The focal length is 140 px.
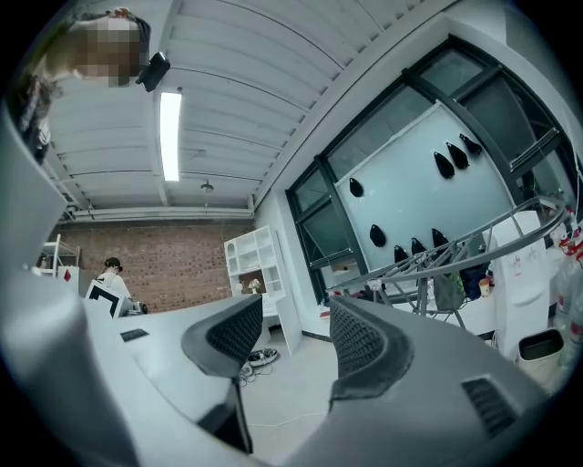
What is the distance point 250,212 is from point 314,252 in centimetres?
164.7

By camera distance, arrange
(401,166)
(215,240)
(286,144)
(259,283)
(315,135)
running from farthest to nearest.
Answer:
(215,240)
(259,283)
(286,144)
(315,135)
(401,166)

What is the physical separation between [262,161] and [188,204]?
73.22 inches

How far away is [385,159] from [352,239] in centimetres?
100.8

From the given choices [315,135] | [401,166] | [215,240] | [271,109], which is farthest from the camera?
[215,240]

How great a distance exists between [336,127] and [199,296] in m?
3.514

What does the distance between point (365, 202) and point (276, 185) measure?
5.388 ft

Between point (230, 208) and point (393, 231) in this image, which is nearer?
point (393, 231)

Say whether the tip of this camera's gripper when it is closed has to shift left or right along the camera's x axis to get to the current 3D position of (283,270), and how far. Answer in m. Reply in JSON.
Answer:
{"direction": "left", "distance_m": 0.138}

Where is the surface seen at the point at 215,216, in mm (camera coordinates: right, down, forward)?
(-1609, -241, 2652)

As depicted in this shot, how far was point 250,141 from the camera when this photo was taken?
1789 mm

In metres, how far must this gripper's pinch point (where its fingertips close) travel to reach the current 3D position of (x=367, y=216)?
1.675

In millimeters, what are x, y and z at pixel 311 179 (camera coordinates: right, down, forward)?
(341, -862, 2336)

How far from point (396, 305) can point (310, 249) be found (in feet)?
4.947

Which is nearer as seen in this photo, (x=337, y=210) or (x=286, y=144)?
(x=337, y=210)

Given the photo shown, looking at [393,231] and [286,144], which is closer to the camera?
[393,231]

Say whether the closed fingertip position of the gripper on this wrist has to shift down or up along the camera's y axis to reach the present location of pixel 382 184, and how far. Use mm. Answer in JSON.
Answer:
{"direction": "up", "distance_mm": 536}

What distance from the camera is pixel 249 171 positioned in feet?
7.722

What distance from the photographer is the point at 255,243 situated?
228.4 centimetres

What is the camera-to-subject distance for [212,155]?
177.7 cm

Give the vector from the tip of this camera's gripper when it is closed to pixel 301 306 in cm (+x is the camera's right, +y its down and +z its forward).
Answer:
(15.3, 117.3, 186.7)

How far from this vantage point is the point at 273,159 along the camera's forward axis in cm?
224.3

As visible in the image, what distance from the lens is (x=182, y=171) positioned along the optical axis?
179.2 cm

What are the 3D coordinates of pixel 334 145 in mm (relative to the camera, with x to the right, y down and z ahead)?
(616, -1209, 1796)

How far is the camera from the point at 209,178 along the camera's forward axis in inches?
85.25

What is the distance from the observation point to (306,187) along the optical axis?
2.468m

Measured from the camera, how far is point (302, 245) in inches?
92.63
